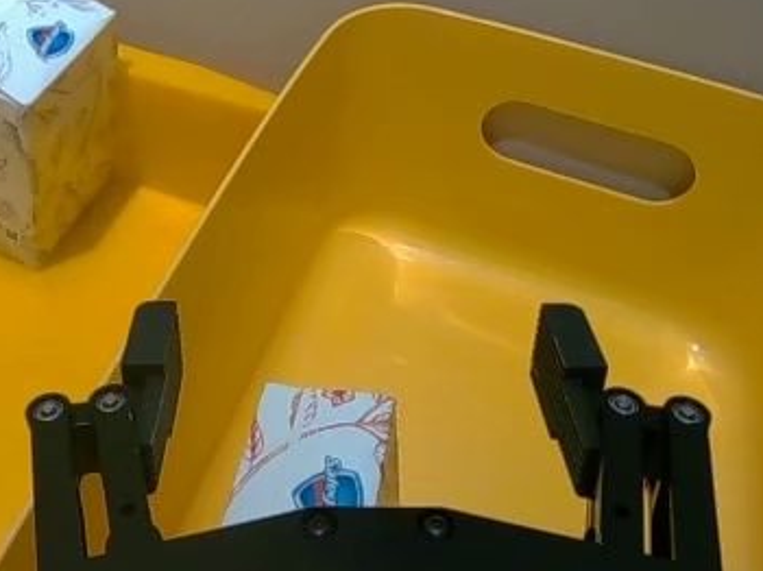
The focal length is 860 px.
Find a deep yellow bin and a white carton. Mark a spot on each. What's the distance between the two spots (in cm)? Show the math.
Deep yellow bin: at (373, 251), depth: about 37.7 cm
White carton: at (319, 452), depth: about 20.8 cm
Offset across the image: about 4.0 cm
Depth offset = 37.7 - 20.8 = 16.9 cm
Total distance = sqrt(offset across the image^2 + depth offset^2) = sqrt(4.0^2 + 16.9^2) = 17.4 cm
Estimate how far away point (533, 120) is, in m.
0.33
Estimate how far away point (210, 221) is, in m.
0.24
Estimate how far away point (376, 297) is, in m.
0.36
